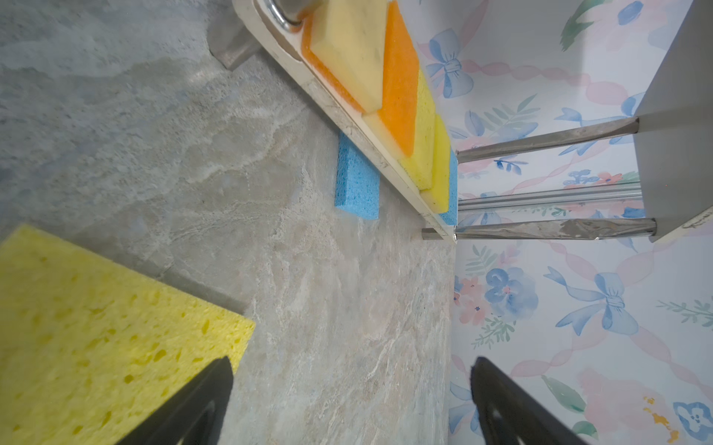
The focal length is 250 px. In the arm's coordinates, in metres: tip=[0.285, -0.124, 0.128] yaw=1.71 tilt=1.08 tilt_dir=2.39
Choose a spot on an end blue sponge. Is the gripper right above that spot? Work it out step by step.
End blue sponge: at (357, 173)
Spot straight below the gripper: (208, 331)
Offset right in the picture ≈ 0.161 m
Offset up in the picture ≈ 0.136 m
Picture right, in the arm's axes = (cos(yaw), sin(yaw)) = (cos(1.71), sin(1.71)) = (-0.139, 0.990)
Picture up, in the arm's axes = (-sin(yaw), cos(yaw)) = (-0.990, -0.139)
Move = offset right × picture right + offset up × picture up = 0.161 × (-0.139, 0.990) + 0.136 × (-0.990, -0.139) = (-0.157, 0.140) m
Target = tip + move = (0.285, -0.124) + (-0.157, 0.140) = (0.128, 0.016) m
Distance to move = √((-0.157)² + 0.140²) = 0.210 m
Lined up (within 0.02 m)? 0.210 ≥ 0.02, so no
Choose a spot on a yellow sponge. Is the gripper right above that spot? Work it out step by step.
Yellow sponge: at (436, 195)
Spot straight below the gripper: (208, 331)
Offset right in the picture ≈ 0.255 m
Offset up in the picture ≈ 0.121 m
Picture right, in the arm's axes = (cos(yaw), sin(yaw)) = (cos(1.71), sin(1.71)) = (-0.139, 0.990)
Picture up, in the arm's axes = (-sin(yaw), cos(yaw)) = (-0.990, -0.139)
Move = offset right × picture right + offset up × picture up = 0.255 × (-0.139, 0.990) + 0.121 × (-0.990, -0.139) = (-0.155, 0.236) m
Target = tip + move = (0.285, -0.124) + (-0.155, 0.236) = (0.130, 0.112) m
Distance to move = √((-0.155)² + 0.236²) = 0.282 m
Lined up (within 0.02 m)? 0.282 ≥ 0.02, so no
